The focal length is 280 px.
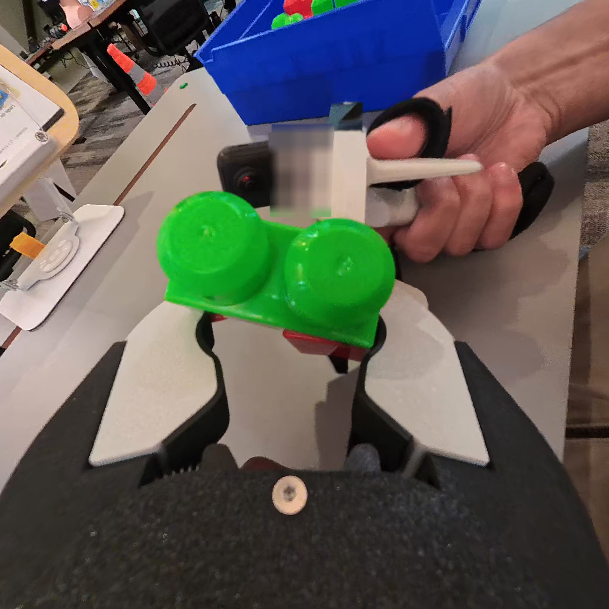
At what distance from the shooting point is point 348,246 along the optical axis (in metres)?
0.065

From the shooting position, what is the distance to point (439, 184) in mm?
155

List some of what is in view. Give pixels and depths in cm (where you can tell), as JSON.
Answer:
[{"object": "red blocks", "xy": [316, 345]}, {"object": "blue bin", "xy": [340, 61], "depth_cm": 28.8}, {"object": "two-stud green block", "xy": [275, 272], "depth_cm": 7.8}]

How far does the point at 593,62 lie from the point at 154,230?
0.433 meters

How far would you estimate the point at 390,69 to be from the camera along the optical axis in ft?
0.910

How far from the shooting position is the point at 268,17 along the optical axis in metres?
0.415

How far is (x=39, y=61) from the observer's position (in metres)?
2.918

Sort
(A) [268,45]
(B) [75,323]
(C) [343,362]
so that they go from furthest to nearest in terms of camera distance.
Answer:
(B) [75,323], (A) [268,45], (C) [343,362]

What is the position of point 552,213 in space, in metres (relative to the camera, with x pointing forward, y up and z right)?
(0.202, 0.064, 0.173)

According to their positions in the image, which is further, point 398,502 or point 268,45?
point 268,45

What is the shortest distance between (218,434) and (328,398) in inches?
5.24

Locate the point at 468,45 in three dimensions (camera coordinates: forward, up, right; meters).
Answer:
(0.322, 0.296, 0.187)

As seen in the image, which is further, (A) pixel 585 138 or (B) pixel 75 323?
(B) pixel 75 323

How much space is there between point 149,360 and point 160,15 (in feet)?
9.969

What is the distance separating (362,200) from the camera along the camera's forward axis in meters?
0.087

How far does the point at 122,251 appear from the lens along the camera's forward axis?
1.273 feet

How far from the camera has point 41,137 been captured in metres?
0.318

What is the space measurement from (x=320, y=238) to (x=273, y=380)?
0.568ft
